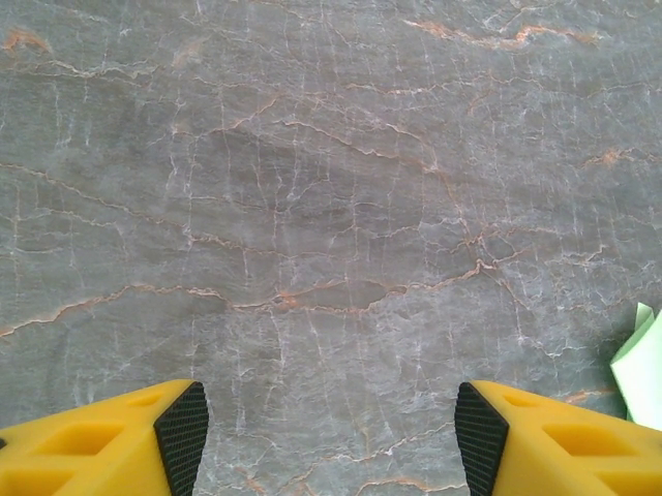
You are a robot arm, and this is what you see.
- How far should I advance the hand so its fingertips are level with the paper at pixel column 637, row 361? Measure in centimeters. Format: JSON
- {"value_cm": 13.2}
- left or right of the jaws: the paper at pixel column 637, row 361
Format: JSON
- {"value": "right"}
